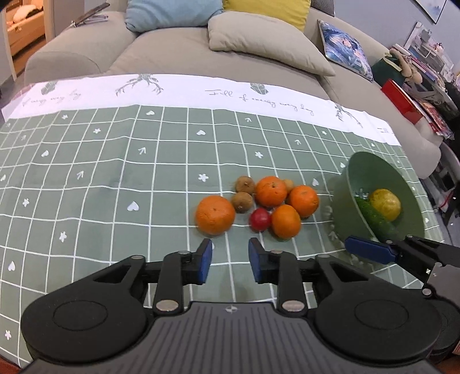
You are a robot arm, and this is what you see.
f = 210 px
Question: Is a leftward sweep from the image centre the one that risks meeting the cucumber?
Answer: No.

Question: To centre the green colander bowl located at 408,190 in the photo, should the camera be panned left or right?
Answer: Right.

